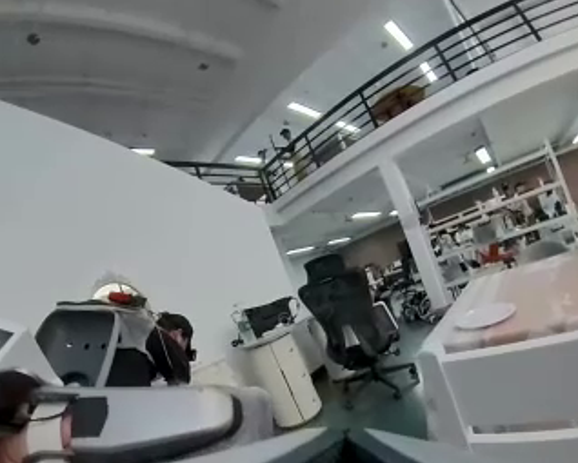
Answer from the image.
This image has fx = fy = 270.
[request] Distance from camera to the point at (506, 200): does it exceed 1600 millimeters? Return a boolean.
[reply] true
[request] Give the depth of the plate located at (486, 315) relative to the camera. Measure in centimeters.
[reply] It's roughly 52.9 centimeters from the lens.
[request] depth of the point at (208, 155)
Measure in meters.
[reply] Somewhere near 6.230 meters.
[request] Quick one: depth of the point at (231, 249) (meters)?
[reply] Roughly 2.703 meters.
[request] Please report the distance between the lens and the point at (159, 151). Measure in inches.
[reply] Around 242.3 inches.
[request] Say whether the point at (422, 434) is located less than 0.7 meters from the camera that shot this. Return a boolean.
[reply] false
